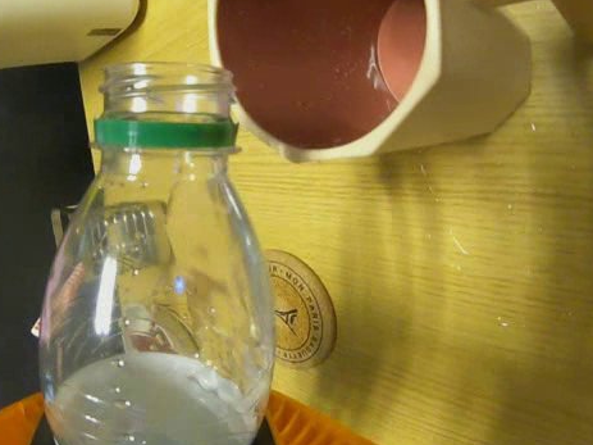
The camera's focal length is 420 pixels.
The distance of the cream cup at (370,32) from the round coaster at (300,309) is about 20 cm.
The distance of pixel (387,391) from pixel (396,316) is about 6 cm.
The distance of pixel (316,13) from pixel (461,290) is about 16 cm.
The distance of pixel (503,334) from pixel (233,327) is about 15 cm.
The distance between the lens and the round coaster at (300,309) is 28 cm.
